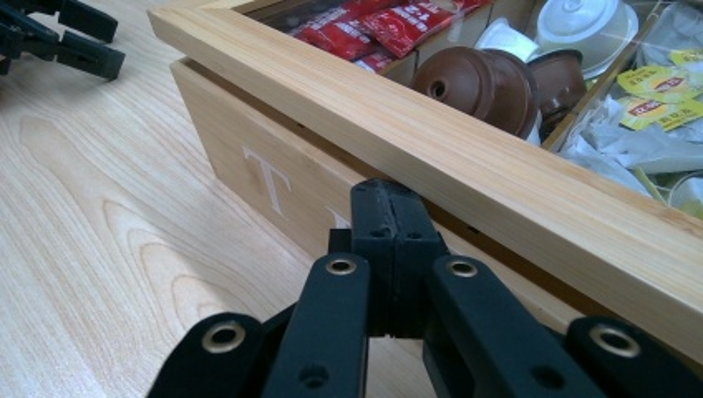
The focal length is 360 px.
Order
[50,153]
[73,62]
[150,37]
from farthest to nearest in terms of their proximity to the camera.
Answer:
[150,37] > [73,62] > [50,153]

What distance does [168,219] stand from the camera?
0.652ft

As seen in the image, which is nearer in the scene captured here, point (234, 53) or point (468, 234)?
point (468, 234)

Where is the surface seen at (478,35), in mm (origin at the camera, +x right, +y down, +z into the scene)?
(71, -91, 201)

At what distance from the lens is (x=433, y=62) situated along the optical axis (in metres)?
0.155

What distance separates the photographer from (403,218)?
0.266 feet

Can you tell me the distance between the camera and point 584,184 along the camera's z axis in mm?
86

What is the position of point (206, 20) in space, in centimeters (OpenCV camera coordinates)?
(-5.8, -7.2, 14.4)

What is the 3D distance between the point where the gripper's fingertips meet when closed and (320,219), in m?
0.039

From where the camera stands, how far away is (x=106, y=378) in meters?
0.146

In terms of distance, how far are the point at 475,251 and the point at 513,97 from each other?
3.73 inches

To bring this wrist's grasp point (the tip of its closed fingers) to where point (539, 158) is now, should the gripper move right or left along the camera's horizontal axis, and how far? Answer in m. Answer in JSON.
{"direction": "right", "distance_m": 0.040}

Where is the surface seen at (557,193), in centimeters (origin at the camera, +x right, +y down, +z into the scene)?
(4.9, -0.1, 8.5)

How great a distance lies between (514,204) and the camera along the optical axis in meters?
0.082

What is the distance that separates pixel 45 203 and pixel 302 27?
181 millimetres

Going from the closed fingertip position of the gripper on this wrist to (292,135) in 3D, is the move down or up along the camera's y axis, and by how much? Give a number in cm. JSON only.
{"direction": "up", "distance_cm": 2.9}

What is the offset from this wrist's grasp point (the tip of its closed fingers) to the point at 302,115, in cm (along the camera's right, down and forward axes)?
(-2.5, -3.4, 0.5)

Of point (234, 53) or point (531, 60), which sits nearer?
point (234, 53)

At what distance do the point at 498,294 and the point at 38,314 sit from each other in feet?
0.660

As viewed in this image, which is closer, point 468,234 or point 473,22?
point 468,234

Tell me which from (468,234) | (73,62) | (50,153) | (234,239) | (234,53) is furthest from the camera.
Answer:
(73,62)

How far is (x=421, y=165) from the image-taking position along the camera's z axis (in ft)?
0.302

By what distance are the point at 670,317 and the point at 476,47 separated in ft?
0.565

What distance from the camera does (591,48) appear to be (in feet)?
0.625

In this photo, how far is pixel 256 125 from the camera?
0.139m

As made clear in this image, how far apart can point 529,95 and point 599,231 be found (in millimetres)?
90

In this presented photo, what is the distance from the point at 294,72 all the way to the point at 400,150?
50mm
